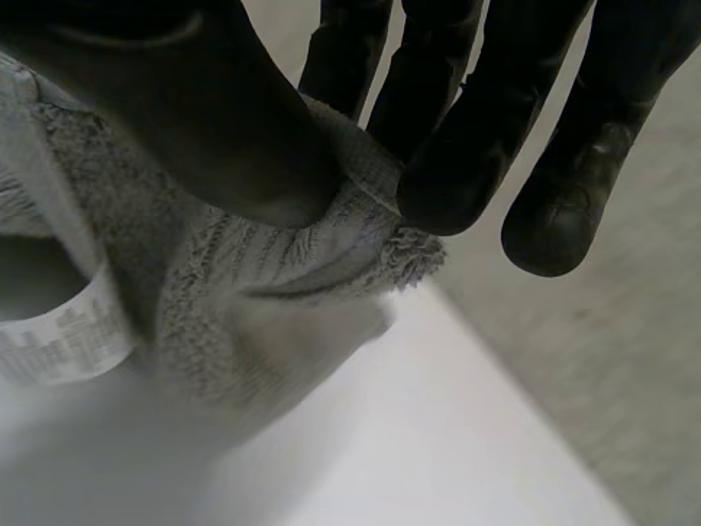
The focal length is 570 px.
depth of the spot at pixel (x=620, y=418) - 0.585 m.
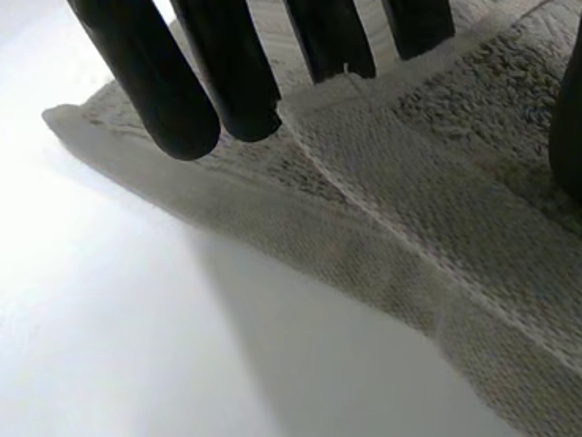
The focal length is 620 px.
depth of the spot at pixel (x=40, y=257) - 0.234 m.
